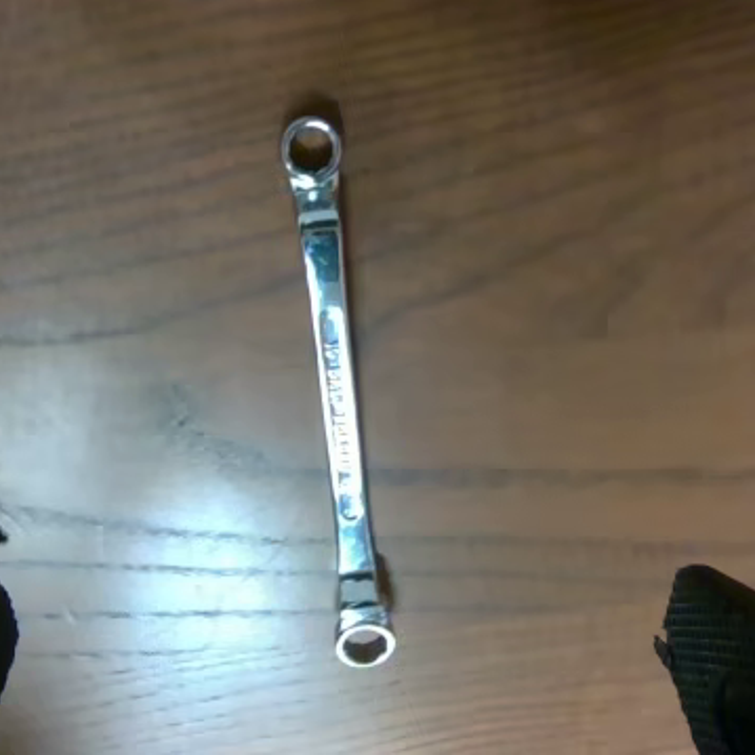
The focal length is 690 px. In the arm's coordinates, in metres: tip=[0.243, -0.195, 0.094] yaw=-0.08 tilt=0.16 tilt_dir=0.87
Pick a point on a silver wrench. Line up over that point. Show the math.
Silver wrench: at (312, 148)
Going straight down, the gripper lands at: (299, 384)
Offset right in the picture: about 0.004 m
Offset up in the picture: about 0.066 m
Picture right, in the arm's axes = (cos(yaw), sin(yaw)) = (cos(-0.08), sin(-0.08)) = (0.997, -0.080)
Picture up, in the arm's axes = (-sin(yaw), cos(yaw)) = (0.080, 0.997)
Move = offset right * picture right + offset up * picture up = 0.004 * (0.997, -0.080) + 0.066 * (0.080, 0.997) = (0.009, 0.065) m
Target = tip + move = (0.243, -0.195) + (0.009, 0.065) = (0.252, -0.130) m
Distance to move = sqrt(0.009^2 + 0.065^2) = 0.066 m
Lined up before the move (within 0.02 m)? 0.066 >= 0.02, so no
